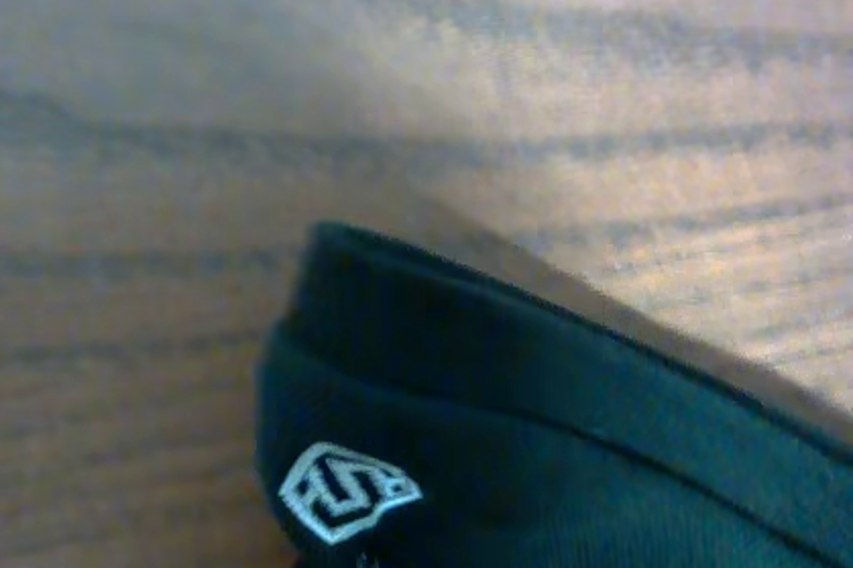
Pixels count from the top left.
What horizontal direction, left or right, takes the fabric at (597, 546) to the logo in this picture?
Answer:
Left.
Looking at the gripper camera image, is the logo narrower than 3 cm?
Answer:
Yes.
